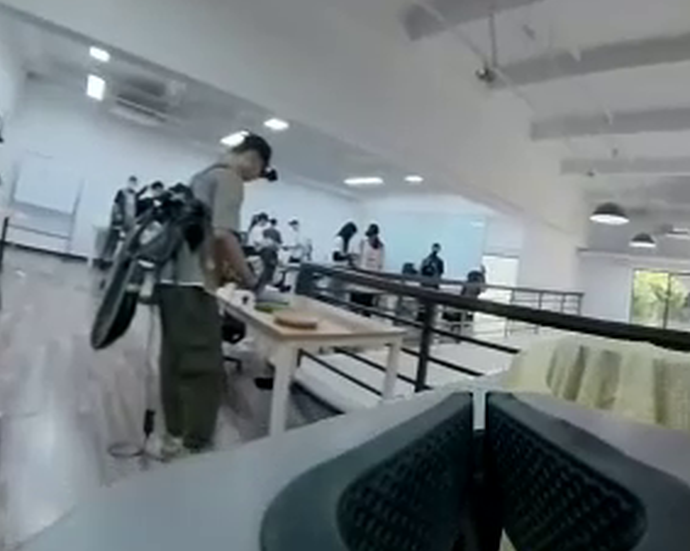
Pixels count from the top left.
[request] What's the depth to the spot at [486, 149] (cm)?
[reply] Estimated at 469.7 centimetres.
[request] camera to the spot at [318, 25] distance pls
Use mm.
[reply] Approximately 3025 millimetres.
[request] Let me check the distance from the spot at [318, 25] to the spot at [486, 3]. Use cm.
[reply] Best guess: 158.7 centimetres.
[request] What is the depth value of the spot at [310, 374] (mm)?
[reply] 3262 millimetres.
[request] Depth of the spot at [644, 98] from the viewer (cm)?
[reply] Around 339.3 centimetres.
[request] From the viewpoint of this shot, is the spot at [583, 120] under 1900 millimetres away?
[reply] No
